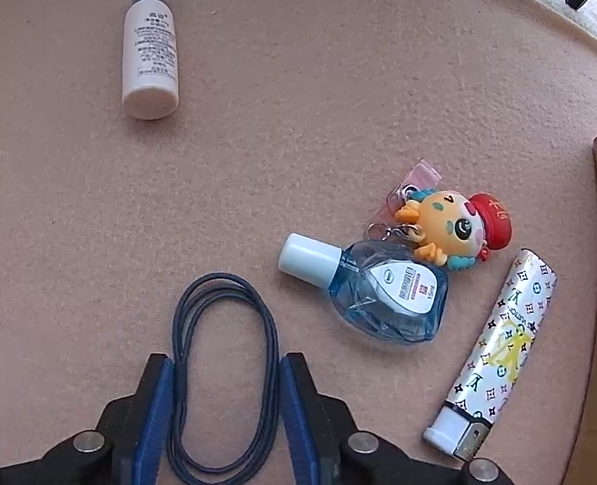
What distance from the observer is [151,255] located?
5.01 inches

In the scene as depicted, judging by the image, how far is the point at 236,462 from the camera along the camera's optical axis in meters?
0.114

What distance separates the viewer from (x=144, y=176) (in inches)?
5.26

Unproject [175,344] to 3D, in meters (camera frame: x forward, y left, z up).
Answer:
(0.120, 0.038, -0.032)

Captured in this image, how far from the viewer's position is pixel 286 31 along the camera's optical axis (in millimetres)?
160

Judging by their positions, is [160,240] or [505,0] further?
[505,0]

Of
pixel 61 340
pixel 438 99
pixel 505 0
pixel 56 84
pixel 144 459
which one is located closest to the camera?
pixel 144 459

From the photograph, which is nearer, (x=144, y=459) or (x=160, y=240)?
(x=144, y=459)

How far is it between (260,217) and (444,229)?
6.1cm

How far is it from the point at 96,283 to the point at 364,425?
10.2 centimetres

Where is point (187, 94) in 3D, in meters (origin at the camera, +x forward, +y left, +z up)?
(0.145, 0.041, 0.058)

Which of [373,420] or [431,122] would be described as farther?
[431,122]

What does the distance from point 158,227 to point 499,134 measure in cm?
15.1

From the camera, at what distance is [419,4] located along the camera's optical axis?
18.0cm

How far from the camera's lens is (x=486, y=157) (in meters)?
0.159

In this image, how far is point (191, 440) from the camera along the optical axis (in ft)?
0.374

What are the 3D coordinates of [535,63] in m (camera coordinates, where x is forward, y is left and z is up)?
(0.185, -0.139, 0.100)

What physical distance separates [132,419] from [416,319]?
0.085 m

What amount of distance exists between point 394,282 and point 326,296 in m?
0.024

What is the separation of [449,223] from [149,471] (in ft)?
0.362

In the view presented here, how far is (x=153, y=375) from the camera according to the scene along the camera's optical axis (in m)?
0.097

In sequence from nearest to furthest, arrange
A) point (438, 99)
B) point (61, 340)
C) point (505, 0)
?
point (61, 340)
point (438, 99)
point (505, 0)

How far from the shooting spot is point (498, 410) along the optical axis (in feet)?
0.404
